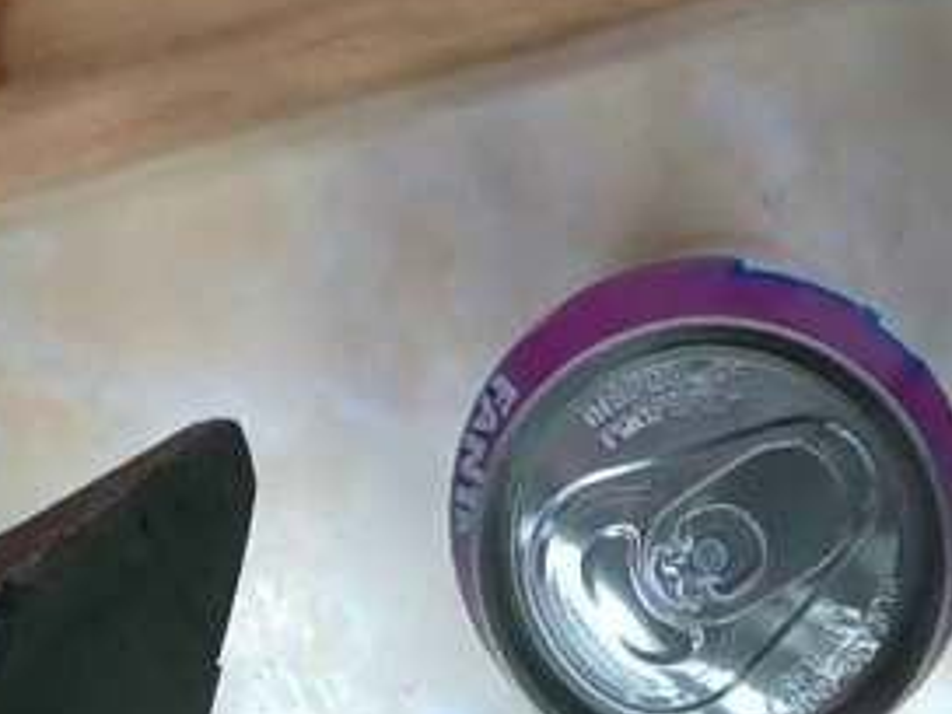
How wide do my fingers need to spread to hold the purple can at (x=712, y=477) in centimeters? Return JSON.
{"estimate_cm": 6.0}
